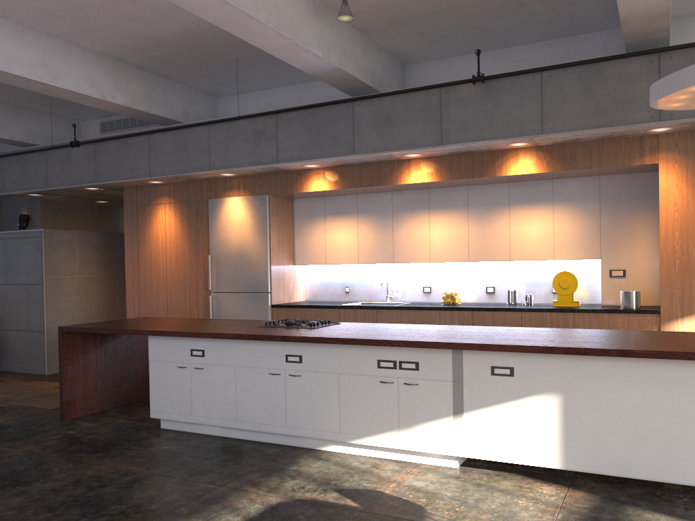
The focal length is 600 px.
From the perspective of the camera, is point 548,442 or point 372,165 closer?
point 548,442

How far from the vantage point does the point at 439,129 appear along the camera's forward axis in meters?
6.11

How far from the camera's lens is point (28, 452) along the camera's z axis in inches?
199

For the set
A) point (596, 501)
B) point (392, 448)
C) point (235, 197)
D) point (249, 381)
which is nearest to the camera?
point (596, 501)

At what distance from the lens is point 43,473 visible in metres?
4.52

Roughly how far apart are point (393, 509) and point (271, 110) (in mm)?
4754

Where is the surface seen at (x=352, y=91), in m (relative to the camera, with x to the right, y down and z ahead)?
(-0.23, -2.04, 6.73)

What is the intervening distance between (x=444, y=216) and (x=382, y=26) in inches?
88.7

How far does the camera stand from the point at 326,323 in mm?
5818

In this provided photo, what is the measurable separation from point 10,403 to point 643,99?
24.4ft

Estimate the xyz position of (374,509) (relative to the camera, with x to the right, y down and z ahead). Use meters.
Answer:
(0.01, 1.47, 3.75)

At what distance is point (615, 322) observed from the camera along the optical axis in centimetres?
589

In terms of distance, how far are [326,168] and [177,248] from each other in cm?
256

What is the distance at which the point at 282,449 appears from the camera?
5.01 meters

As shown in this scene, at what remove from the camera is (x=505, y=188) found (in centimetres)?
687

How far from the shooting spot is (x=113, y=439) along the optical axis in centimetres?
539

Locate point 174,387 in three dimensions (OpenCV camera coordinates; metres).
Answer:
(-1.85, 1.05, 5.59)

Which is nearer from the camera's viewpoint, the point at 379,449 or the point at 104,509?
the point at 104,509

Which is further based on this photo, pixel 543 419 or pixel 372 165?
pixel 372 165

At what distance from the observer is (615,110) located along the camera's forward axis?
5.39 metres

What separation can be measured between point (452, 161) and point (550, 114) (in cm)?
126

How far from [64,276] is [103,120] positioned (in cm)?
259

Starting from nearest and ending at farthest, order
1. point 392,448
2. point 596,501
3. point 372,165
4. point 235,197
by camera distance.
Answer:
point 596,501, point 392,448, point 372,165, point 235,197
